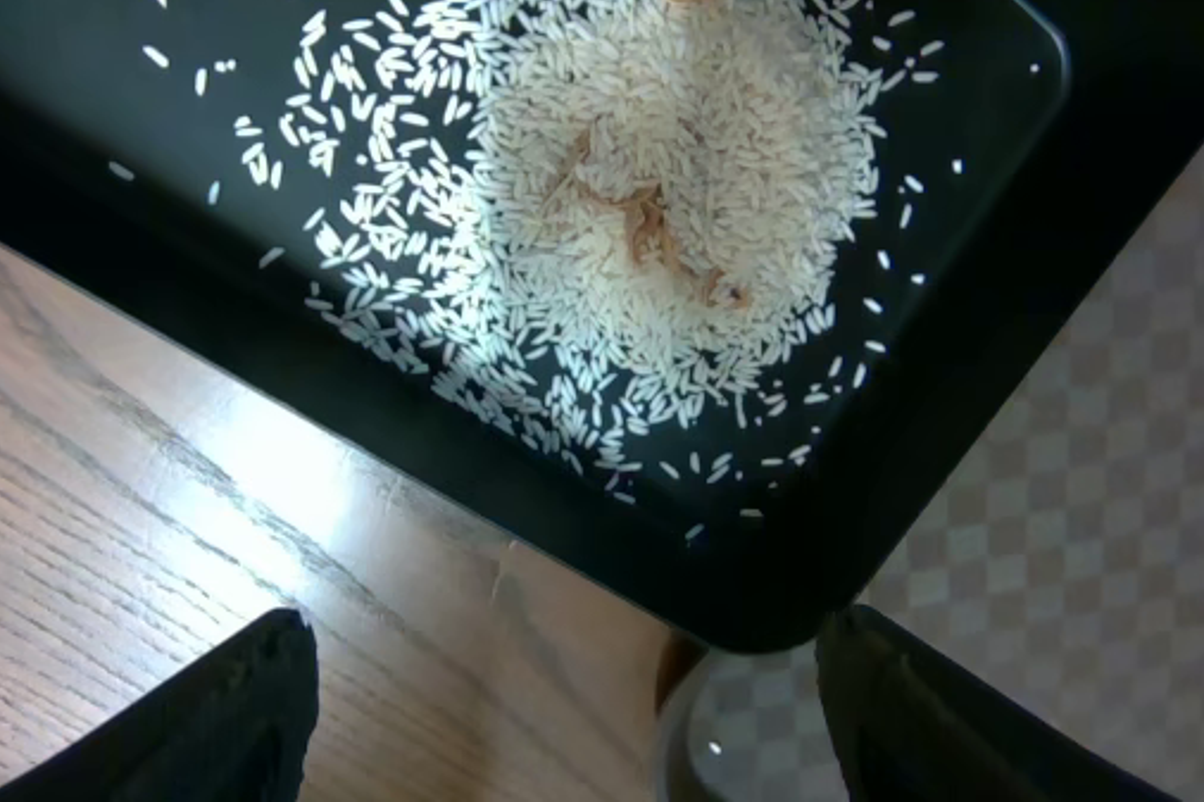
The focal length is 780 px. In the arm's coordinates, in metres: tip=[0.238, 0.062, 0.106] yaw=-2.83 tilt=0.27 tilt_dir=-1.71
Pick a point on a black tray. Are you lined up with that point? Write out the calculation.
Black tray: pixel (1145, 5)
Going straight down, the gripper lands at: (508, 410)
Error right in the picture ≈ 0.145 m
Error up in the picture ≈ 0.100 m
Picture right, in the arm's axes = (cos(yaw), sin(yaw)) = (cos(-2.83), sin(-2.83)) = (-0.952, -0.307)
Picture up, in the arm's axes = (-sin(yaw), cos(yaw)) = (0.307, -0.952)
Move = error right × picture right + error up × picture up = 0.145 × (-0.952, -0.307) + 0.100 × (0.307, -0.952) = (-0.107, -0.140) m
New position = tip + move = (0.238, 0.062) + (-0.107, -0.140) = (0.131, -0.078) m
Length of the move = √((-0.107)² + (-0.140)²) = 0.176 m
Lined up (within 0.02 m)? 0.176 ≥ 0.02, so no
